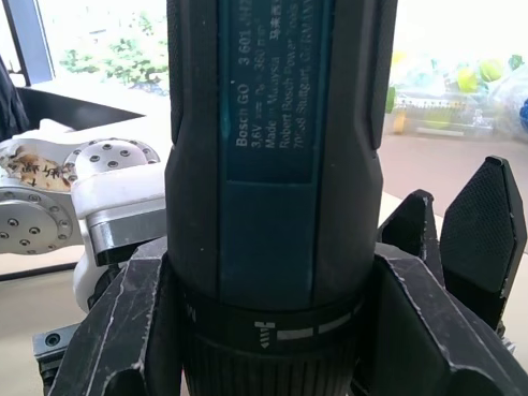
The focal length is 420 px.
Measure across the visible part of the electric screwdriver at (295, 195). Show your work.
Physical span ≈ 3.4 cm
Edge pixels: (166, 195), (380, 196)
Span in the image = √((380 − 166)² + (196 − 195)²) = 214 px
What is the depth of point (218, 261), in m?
0.067
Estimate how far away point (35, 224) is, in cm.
23.7
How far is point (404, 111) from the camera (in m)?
0.556
